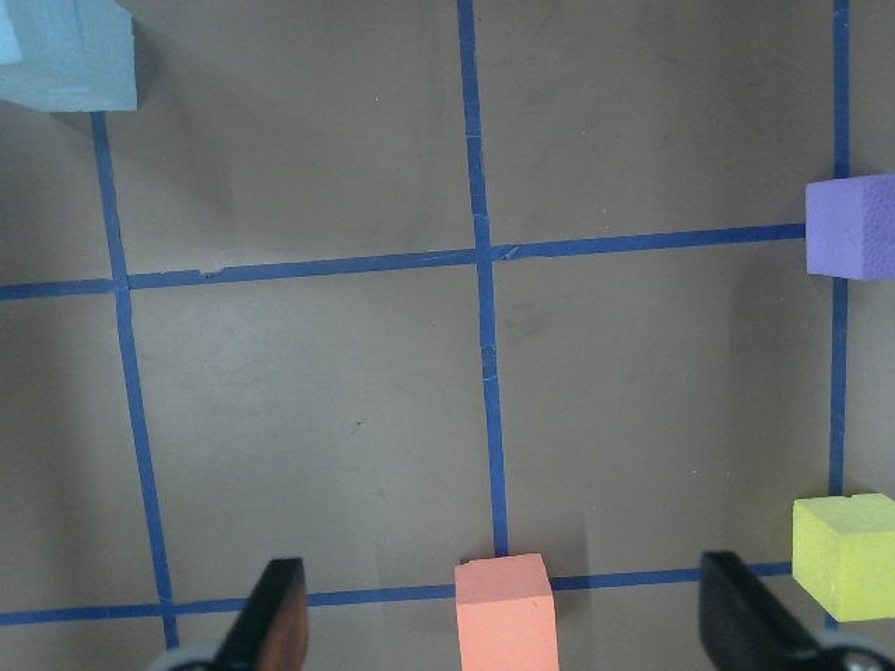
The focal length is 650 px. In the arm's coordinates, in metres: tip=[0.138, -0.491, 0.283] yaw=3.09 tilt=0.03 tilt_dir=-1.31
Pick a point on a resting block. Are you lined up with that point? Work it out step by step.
Resting block: pixel (843, 537)
Where the gripper would land: (473, 385)
Offset right in the image ≈ 0.228 m
Offset up in the image ≈ -0.092 m
Image right, in the arm's axes = (cos(yaw), sin(yaw)) = (cos(3.09), sin(3.09)) = (-0.999, 0.052)
Image up, in the arm's axes = (-sin(yaw), cos(yaw)) = (-0.052, -0.999)
Move = offset right × image right + offset up × image up = 0.228 × (-0.999, 0.052) + (-0.092) × (-0.052, -0.999) = (-0.223, 0.104) m
Target = tip + move = (0.138, -0.491) + (-0.223, 0.104) = (-0.085, -0.387) m
Distance to move = √((-0.223)² + 0.104²) = 0.246 m
Lined up (within 0.02 m)? 0.246 ≥ 0.02, so no
